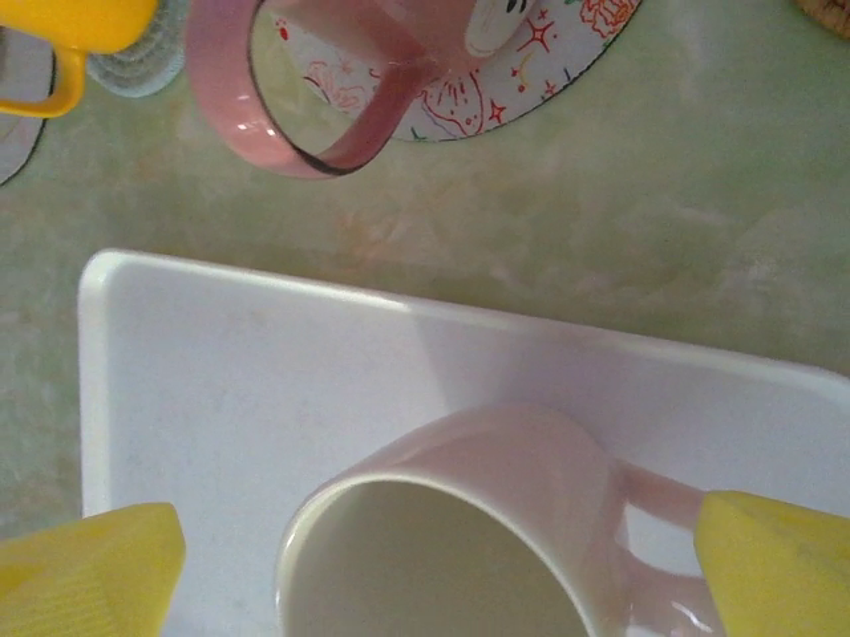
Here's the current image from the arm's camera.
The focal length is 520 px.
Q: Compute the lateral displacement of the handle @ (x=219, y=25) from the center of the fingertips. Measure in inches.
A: 1.8 in to the left.
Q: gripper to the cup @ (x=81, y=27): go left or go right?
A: Left.
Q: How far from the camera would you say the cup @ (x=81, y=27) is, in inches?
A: 9.1 in.
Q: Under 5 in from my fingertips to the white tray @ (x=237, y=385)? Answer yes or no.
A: No.
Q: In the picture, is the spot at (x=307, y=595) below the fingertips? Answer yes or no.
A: Yes.
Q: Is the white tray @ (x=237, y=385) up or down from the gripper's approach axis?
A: Down.
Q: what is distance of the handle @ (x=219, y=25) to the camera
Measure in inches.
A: 4.1 in.
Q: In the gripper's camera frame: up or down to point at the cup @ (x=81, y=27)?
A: Up.
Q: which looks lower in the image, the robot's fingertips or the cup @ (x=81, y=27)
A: The robot's fingertips.
